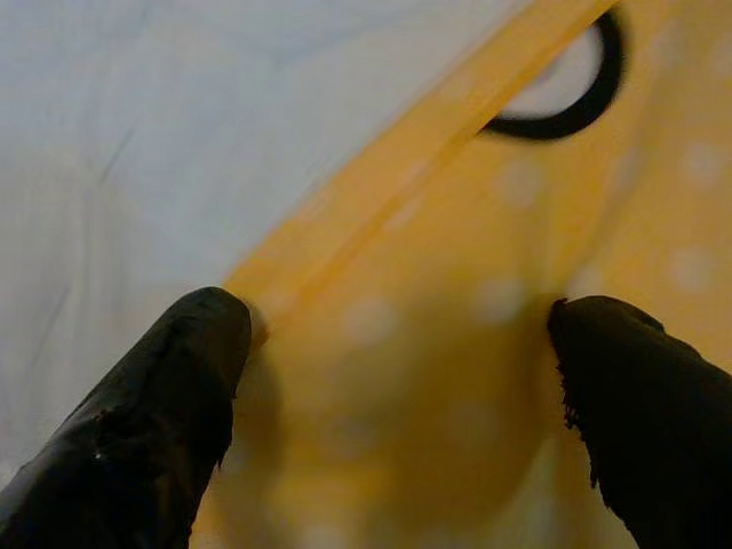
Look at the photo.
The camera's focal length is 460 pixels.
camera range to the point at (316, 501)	10 cm
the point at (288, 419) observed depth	10 cm
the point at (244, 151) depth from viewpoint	12 cm
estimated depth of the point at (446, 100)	11 cm
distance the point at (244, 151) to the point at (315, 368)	6 cm
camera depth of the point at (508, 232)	10 cm
